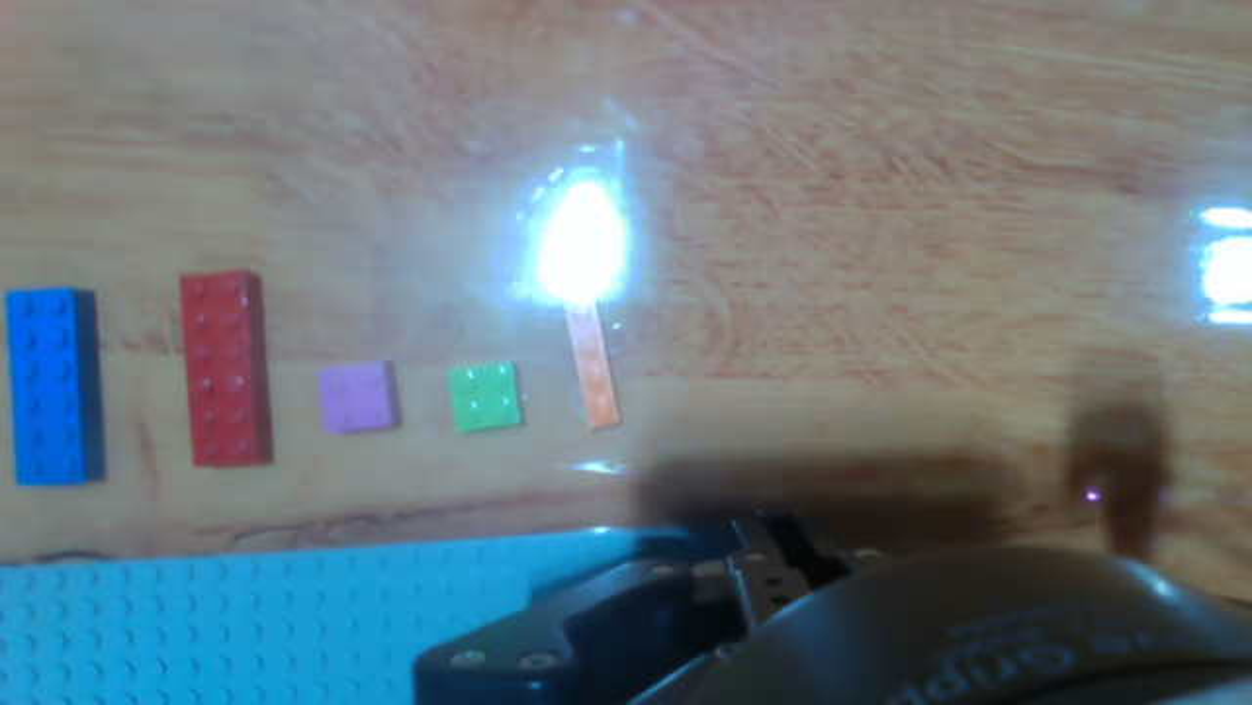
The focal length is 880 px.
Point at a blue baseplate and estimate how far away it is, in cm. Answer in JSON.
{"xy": [255, 608], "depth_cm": 22.2}
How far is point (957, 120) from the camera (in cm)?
23.1
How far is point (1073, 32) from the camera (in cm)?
23.2
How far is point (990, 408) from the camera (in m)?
0.231
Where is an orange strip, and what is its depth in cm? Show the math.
Position in the image: (593, 382)
Edge pixels: (581, 306), (605, 427)
Span in pixels = √((605 - 581)² + (427 - 306)²) = 123 px
Actual span ≈ 3.2 cm
Distance from the camera = focal length · actual span / span in pixels = 880 · 3.2 / 123 = 22.9 cm
